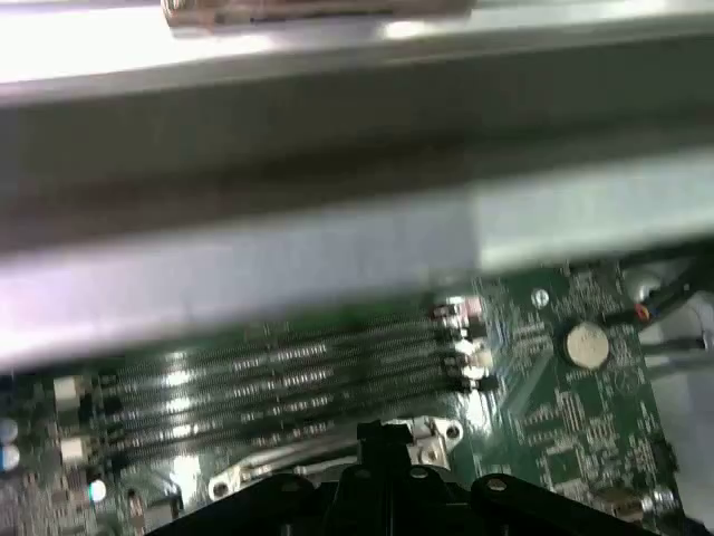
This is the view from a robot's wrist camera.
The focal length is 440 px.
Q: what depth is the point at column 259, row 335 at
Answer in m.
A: roughly 0.18 meters
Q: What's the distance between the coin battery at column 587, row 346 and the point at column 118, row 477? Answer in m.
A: roughly 0.20 meters
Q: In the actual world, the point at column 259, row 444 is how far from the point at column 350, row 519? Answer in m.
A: roughly 0.09 meters
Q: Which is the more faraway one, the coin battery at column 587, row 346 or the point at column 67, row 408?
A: the coin battery at column 587, row 346
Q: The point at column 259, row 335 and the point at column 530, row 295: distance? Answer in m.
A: roughly 0.12 meters
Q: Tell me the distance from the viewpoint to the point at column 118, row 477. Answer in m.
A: roughly 0.17 meters
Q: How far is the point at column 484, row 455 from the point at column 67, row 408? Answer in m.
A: roughly 0.16 meters
